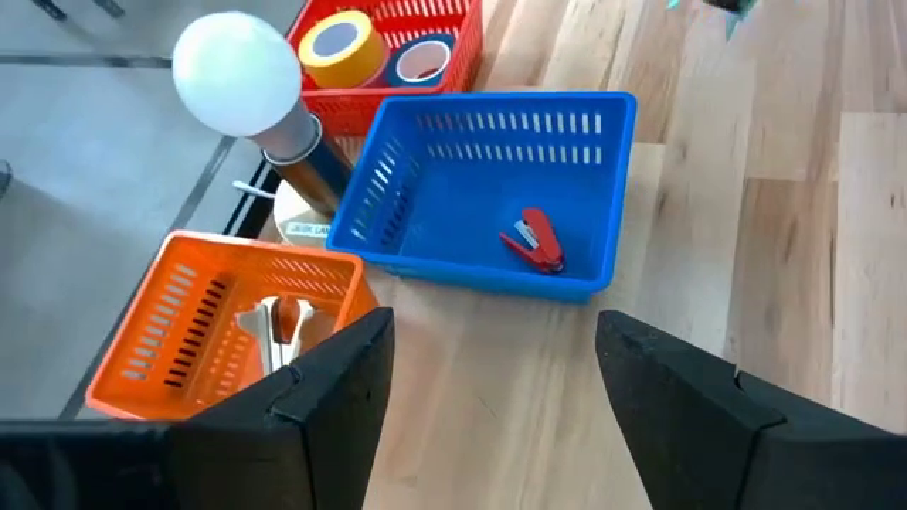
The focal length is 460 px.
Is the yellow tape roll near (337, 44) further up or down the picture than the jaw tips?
Up.

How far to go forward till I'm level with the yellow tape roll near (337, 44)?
28.3 cm.

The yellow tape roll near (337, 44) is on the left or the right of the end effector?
Left.

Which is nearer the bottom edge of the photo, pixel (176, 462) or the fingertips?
Pixel (176, 462).

